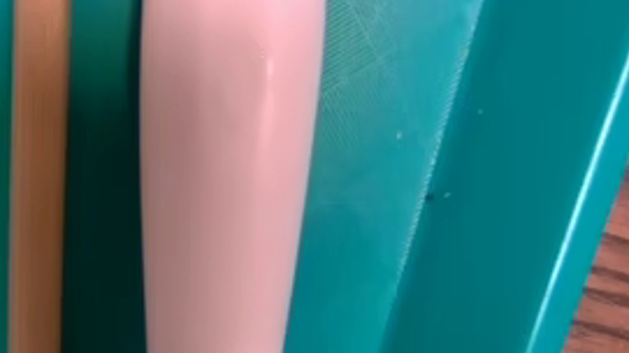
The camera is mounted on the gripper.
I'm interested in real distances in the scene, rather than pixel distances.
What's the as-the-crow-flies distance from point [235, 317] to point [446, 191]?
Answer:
36 mm
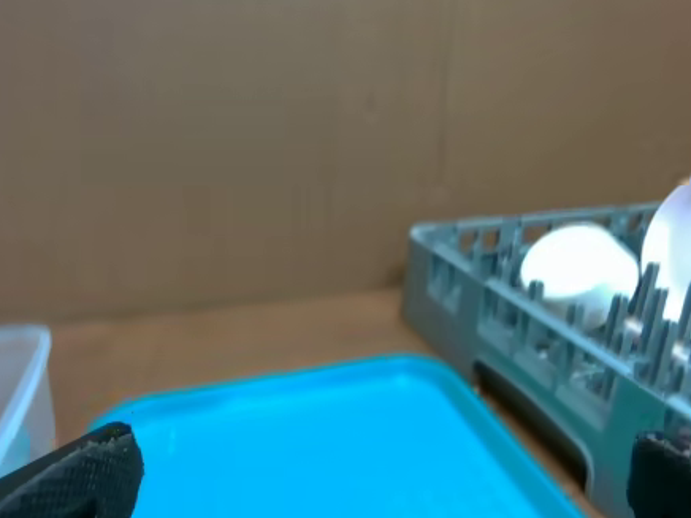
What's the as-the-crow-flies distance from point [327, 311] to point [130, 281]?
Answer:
226 mm
